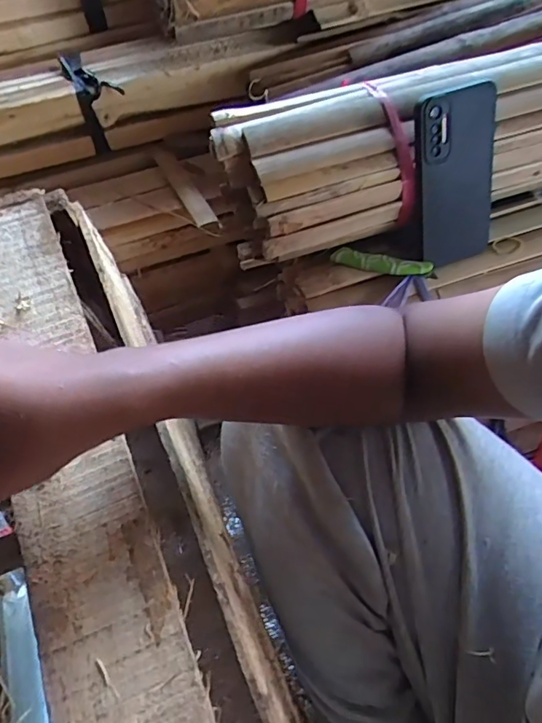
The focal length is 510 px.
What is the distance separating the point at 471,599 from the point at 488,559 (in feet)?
0.108

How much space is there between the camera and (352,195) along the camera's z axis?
46.1 cm

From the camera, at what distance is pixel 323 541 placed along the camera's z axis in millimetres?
388

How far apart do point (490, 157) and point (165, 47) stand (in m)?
0.461

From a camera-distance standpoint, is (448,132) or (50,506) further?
(448,132)

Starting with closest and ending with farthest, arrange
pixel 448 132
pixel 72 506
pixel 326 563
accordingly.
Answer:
pixel 72 506 → pixel 326 563 → pixel 448 132

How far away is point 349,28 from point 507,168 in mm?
319

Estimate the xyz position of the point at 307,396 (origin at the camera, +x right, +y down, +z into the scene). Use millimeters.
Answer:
(25, 24, 345)

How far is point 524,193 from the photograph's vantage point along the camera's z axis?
55.4 centimetres

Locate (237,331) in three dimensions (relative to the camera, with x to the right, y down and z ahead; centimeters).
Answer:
(-2.3, -2.0, 34.2)

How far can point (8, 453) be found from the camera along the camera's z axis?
249 millimetres

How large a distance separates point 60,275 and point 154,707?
1.000 feet

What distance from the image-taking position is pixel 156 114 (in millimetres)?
681

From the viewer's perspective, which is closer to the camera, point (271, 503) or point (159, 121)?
point (271, 503)

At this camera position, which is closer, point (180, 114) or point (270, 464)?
point (270, 464)

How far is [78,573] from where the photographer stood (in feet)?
0.966

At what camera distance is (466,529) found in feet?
1.308

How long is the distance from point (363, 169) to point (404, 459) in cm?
26.1

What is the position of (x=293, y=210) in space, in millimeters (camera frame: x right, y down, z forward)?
(20, -134, 450)

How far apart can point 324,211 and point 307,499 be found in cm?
25.5

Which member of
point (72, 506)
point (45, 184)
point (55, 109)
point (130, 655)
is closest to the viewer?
point (130, 655)

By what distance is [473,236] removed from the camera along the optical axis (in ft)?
1.732

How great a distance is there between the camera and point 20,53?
71.6 cm
